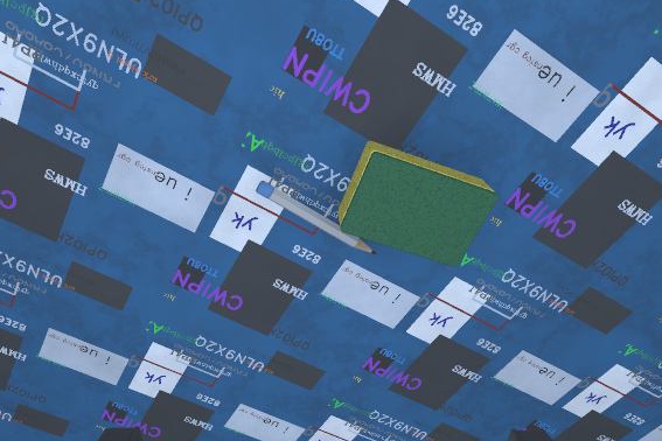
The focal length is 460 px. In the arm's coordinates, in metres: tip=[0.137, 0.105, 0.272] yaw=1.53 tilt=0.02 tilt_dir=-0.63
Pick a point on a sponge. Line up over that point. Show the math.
Sponge: at (415, 204)
Where the gripper would land: (305, 142)
Offset right in the picture ≈ 0.078 m
Offset up in the picture ≈ -0.034 m
Picture right, in the arm's axes = (cos(yaw), sin(yaw)) = (cos(1.53), sin(1.53)) = (0.041, 0.999)
Picture up, in the arm's axes = (-sin(yaw), cos(yaw)) = (-0.999, 0.041)
Move = offset right * picture right + offset up * picture up = 0.078 * (0.041, 0.999) + (-0.034) * (-0.999, 0.041) = (0.037, 0.077) m
Target = tip + move = (0.137, 0.105) + (0.037, 0.077) = (0.174, 0.182) m
Length of the move = sqrt(0.037^2 + 0.077^2) = 0.085 m
Already lined up (within 0.02 m)? 0.085 >= 0.02, so no
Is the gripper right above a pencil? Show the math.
Pencil: at (309, 216)
Where the gripper would land: (305, 142)
Offset right in the picture ≈ 0.005 m
Offset up in the picture ≈ -0.055 m
Picture right, in the arm's axes = (cos(yaw), sin(yaw)) = (cos(1.53), sin(1.53)) = (0.041, 0.999)
Picture up, in the arm's axes = (-sin(yaw), cos(yaw)) = (-0.999, 0.041)
Move = offset right * picture right + offset up * picture up = 0.005 * (0.041, 0.999) + (-0.055) * (-0.999, 0.041) = (0.055, 0.003) m
Target = tip + move = (0.137, 0.105) + (0.055, 0.003) = (0.192, 0.108) m
Length of the move = sqrt(0.055^2 + 0.003^2) = 0.055 m
Lined up (within 0.02 m)? 0.055 >= 0.02, so no
